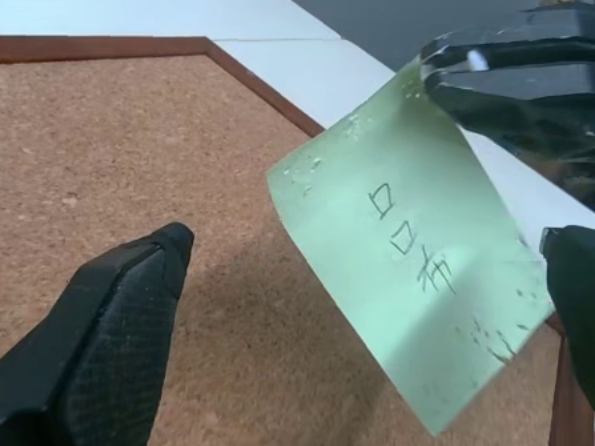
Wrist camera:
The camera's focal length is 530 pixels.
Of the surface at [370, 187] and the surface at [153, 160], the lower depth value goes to the surface at [370, 187].
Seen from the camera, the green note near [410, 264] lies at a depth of 0.119 metres.
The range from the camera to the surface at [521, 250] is 0.118 metres.
